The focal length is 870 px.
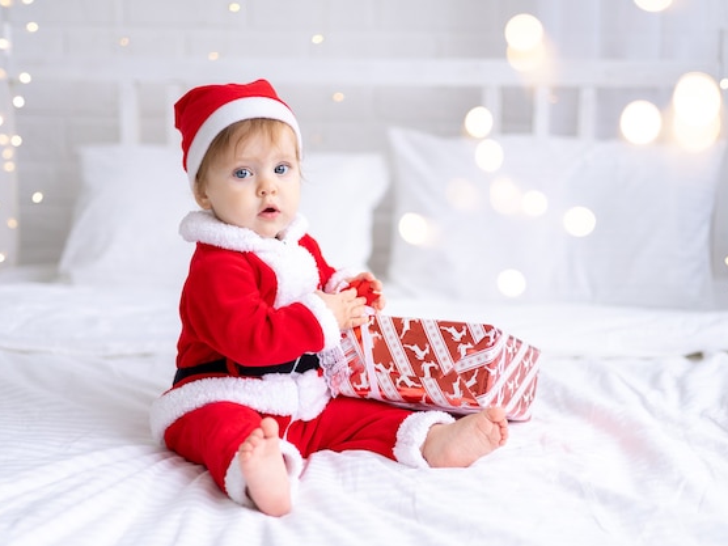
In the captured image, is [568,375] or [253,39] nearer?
[568,375]

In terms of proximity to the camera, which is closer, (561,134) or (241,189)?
(241,189)

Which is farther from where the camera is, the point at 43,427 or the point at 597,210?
the point at 597,210

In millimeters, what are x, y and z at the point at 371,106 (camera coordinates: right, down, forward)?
(19, -445, 2338)

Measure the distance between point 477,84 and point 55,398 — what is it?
4.30 ft

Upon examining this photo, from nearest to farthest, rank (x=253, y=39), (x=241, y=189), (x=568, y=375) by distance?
(x=241, y=189) → (x=568, y=375) → (x=253, y=39)

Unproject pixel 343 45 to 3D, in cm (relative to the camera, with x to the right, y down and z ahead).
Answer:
(-5, -60, 231)

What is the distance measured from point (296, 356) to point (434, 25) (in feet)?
4.95

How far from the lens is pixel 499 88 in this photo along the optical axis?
85.9 inches

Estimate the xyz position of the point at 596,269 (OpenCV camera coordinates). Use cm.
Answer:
(50, -1, 190)

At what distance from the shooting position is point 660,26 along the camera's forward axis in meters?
2.18

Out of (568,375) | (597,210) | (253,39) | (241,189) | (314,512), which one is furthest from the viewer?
(253,39)

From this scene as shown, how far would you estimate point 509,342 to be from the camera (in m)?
1.11

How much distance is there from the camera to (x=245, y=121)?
1056 millimetres

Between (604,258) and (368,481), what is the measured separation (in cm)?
113

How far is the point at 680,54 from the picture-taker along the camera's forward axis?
7.17 ft

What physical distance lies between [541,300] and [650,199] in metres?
0.33

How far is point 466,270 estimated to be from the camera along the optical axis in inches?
75.0

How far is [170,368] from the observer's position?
141cm

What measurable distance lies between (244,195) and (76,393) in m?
0.45

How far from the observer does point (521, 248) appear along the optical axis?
189cm

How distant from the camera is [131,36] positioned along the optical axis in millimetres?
2318

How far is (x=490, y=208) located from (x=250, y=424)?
1.10 m
